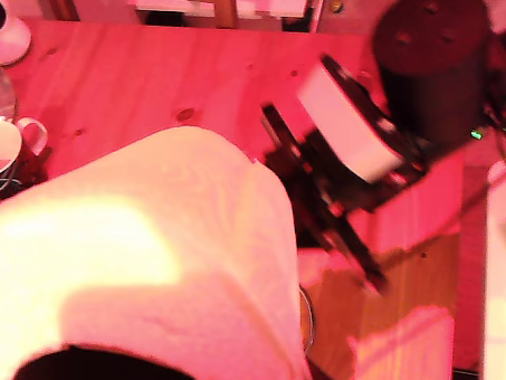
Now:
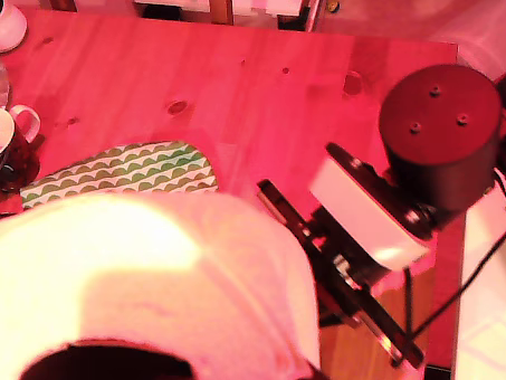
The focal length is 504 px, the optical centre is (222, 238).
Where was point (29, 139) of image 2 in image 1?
[36, 151]
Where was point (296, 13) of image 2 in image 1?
[300, 15]
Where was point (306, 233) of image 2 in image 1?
moved
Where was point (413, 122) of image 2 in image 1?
moved
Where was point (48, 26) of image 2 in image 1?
[52, 36]
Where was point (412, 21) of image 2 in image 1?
hidden
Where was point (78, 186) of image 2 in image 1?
hidden
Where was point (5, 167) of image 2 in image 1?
[13, 181]
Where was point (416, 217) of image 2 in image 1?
moved
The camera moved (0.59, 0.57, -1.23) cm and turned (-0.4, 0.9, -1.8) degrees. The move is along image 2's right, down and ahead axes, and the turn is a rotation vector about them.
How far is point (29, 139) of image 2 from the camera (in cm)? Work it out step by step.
Match in image 1: (36, 151)
Lens distortion: small
Without the rotation = (36, 151) rotated by (0.4, -0.9, 1.8) degrees = (30, 141)
Disparity in y = 141 - 139 = 2 px, too small to triangulate
Depth by eye: about 65.9 cm
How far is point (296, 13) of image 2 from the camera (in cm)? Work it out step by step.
Match in image 1: (300, 15)
Lens distortion: small
Without the rotation = (300, 15) rotated by (0.4, -0.9, 1.8) degrees = (299, 14)
Disparity in x = 299 - 296 = 3 px, too small to triangulate
Depth by eye: about 125.3 cm
